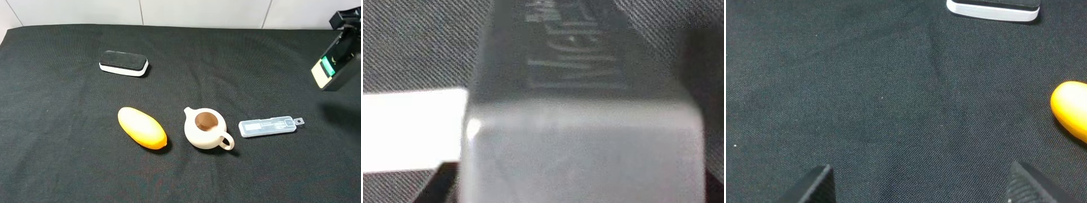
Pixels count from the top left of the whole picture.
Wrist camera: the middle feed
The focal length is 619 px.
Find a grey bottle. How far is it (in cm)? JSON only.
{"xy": [580, 107], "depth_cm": 9.4}
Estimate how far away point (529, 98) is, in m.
0.095
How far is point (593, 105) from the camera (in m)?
0.095
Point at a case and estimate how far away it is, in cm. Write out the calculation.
Pixel: (570, 158)
Endpoints: (462, 137), (702, 137)
Size in pixels = 702 - 462 = 240 px
Actual size: about 3.6 cm
Depth = focal length * actual size / size in pixels = 619 * 3.6 / 240 = 9.3 cm
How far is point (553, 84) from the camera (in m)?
0.102
